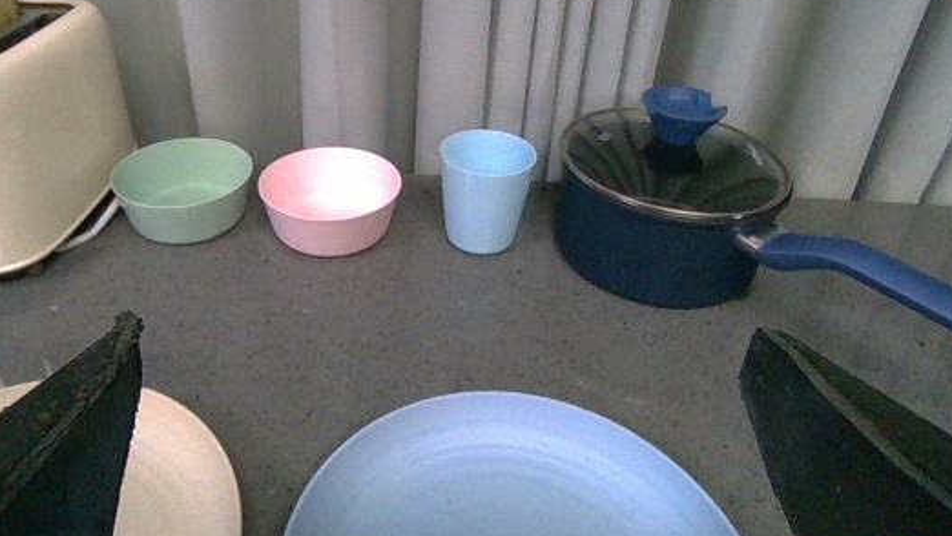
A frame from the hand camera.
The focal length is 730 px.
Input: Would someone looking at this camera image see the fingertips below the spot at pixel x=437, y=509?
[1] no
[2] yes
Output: 1
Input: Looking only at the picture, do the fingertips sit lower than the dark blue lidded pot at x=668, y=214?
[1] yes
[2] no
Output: 1
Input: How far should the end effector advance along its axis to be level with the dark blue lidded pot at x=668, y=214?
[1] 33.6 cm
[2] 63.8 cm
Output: 1
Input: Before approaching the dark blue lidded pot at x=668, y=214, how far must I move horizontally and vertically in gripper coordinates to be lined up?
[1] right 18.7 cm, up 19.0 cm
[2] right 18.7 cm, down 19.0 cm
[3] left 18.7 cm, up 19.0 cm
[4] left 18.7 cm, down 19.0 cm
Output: 2
